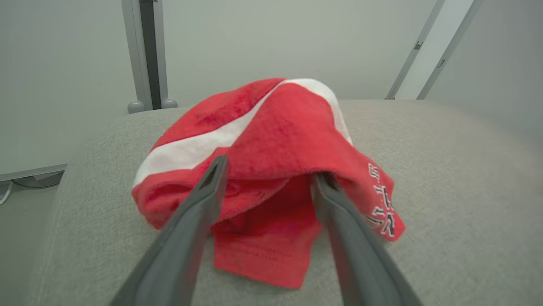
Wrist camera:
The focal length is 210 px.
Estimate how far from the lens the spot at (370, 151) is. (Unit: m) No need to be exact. 0.29 metres
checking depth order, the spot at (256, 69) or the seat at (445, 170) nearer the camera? the seat at (445, 170)
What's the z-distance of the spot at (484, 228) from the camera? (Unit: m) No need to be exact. 0.21 metres
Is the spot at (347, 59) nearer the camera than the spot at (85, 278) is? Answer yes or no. no
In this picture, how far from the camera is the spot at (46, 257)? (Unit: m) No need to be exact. 0.15 metres
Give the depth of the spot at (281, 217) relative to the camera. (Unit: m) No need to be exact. 0.15 metres
